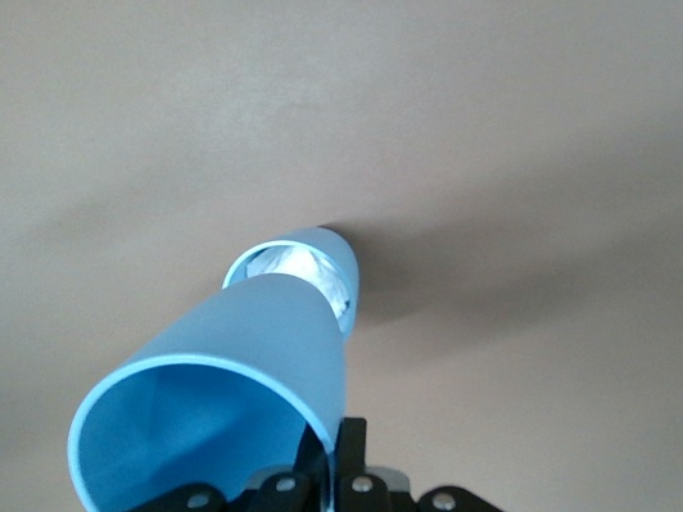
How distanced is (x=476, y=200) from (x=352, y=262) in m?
0.103

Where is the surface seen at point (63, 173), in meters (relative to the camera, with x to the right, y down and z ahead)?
(-0.217, -0.064, 0.402)

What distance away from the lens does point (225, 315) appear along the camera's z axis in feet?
0.557

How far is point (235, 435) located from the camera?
0.206 meters

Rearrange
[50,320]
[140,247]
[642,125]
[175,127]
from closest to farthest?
[642,125] < [175,127] < [140,247] < [50,320]

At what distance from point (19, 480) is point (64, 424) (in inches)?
3.34

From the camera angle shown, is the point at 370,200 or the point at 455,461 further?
the point at 455,461

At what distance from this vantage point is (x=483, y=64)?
33.9 cm

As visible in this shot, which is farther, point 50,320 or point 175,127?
point 50,320

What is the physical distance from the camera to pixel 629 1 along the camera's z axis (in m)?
0.317

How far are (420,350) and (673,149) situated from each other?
9.24 inches

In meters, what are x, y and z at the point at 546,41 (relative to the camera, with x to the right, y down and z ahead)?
(0.139, -0.145, 0.330)

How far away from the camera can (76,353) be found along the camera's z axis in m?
0.440

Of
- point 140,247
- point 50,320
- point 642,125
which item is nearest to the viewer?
point 642,125

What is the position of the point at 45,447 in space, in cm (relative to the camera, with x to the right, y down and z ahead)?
(-27.4, 17.7, 46.9)

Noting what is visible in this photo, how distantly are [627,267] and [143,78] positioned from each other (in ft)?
1.261

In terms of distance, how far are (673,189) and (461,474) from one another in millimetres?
282

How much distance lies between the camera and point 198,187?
0.388 meters

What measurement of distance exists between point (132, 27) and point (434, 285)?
0.950 ft

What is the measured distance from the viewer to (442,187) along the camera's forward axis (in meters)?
0.363

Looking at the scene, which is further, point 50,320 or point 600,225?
point 50,320

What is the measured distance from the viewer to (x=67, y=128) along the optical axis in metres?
0.392

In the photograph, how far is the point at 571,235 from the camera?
1.172 feet
